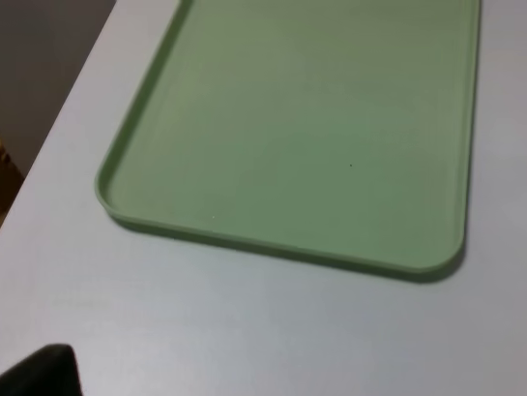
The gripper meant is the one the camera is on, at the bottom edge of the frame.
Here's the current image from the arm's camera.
The axial distance from the jaws to the tray near column 307, row 135 is 33 cm.
